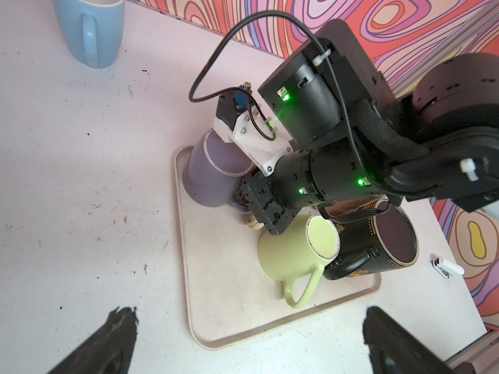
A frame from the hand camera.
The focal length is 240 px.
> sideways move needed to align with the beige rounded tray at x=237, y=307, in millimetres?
left: 14
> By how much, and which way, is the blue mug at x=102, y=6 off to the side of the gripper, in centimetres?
left: 17.4
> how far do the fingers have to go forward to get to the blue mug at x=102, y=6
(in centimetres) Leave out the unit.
28.6
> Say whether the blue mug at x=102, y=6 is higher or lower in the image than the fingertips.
higher
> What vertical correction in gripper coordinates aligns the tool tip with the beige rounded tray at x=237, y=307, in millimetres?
down: 191
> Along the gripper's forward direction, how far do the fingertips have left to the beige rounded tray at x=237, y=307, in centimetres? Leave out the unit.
15.8
